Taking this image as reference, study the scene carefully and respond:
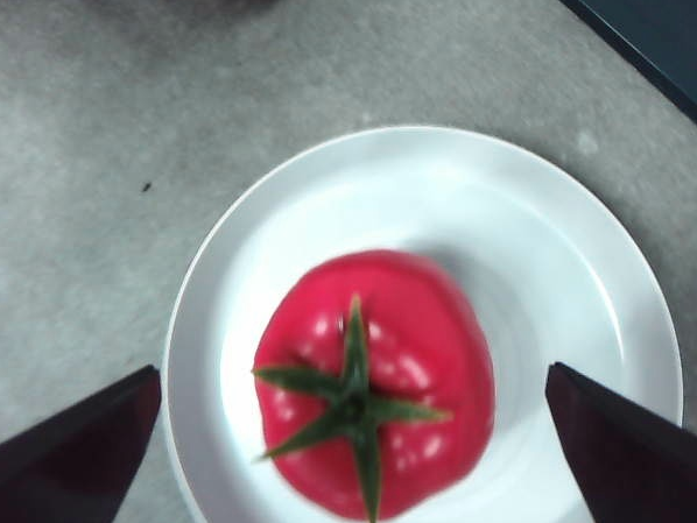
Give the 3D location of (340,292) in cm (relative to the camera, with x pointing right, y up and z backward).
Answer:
(-0.2, -0.9, -15.1)

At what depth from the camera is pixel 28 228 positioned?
9.76 inches

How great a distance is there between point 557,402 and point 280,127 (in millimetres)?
163

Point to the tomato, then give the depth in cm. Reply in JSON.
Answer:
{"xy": [375, 384], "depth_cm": 14.4}

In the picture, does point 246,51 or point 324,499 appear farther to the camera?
point 246,51

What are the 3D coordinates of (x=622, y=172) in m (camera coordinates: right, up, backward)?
(0.105, 0.034, -0.201)

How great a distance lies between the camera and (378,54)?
0.224 metres

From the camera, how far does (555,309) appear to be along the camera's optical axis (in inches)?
7.76

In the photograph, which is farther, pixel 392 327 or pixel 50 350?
pixel 50 350

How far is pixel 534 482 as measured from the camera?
0.632ft

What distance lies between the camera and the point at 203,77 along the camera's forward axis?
23.9 centimetres

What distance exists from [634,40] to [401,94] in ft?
0.296

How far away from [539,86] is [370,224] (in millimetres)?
87

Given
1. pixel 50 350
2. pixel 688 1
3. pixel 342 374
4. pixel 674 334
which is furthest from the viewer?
pixel 50 350

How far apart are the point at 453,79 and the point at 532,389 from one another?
5.01 inches

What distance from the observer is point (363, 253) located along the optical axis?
0.527 ft

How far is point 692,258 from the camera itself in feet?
0.636

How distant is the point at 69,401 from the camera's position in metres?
0.235
